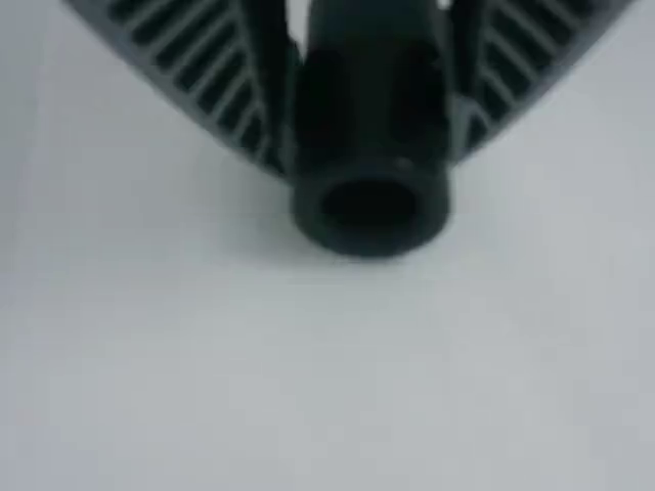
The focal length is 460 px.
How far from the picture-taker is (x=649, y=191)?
123 millimetres

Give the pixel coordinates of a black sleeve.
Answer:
(368,92)
